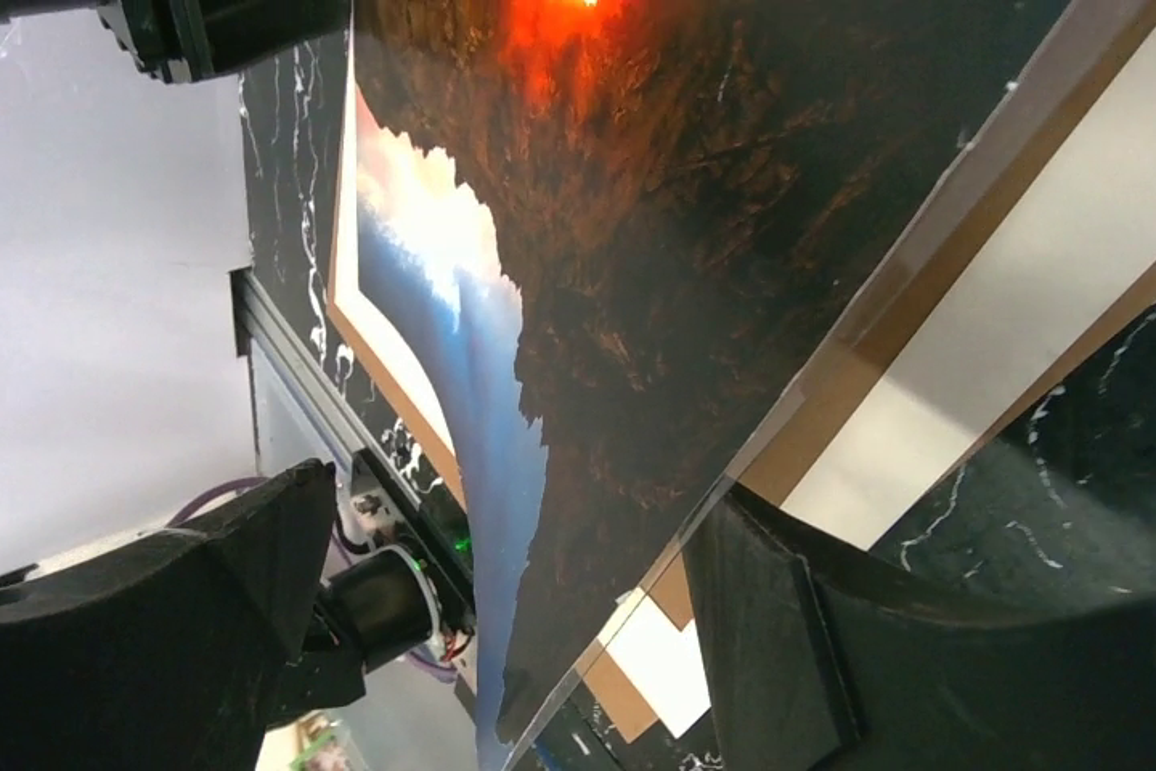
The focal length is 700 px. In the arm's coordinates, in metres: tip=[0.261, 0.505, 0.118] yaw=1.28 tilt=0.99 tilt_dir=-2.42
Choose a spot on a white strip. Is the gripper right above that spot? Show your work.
White strip: pixel (1119, 193)
Where the gripper would land: (758, 375)
Offset right in the picture ~ 0.070 m
Offset up in the picture ~ 0.059 m
Picture right, in the arm's axes = (cos(yaw), sin(yaw)) = (cos(1.28), sin(1.28)) = (0.287, 0.958)
Picture up, in the arm's axes = (-sin(yaw), cos(yaw)) = (-0.958, 0.287)
Move = offset right * picture right + offset up * picture up = 0.070 * (0.287, 0.958) + 0.059 * (-0.958, 0.287) = (-0.036, 0.084) m
Target = tip + move = (0.261, 0.505) + (-0.036, 0.084) = (0.225, 0.589) m
Distance to move = sqrt((-0.036)**2 + 0.084**2) = 0.091 m
Lined up (within 0.02 m)? 0.091 >= 0.02, so no
